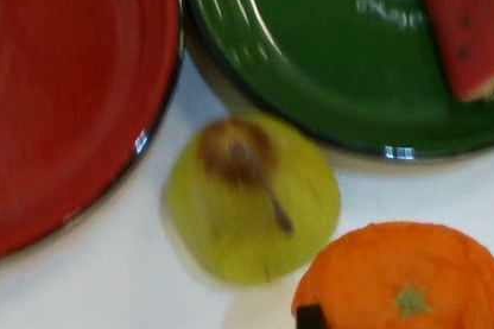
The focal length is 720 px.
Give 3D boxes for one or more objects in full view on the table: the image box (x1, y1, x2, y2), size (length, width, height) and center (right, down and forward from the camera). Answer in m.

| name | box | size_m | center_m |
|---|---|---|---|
| green pear | [166, 114, 341, 284] | [0.068, 0.061, 0.091] | [0.005, 0.018, 0.309] |

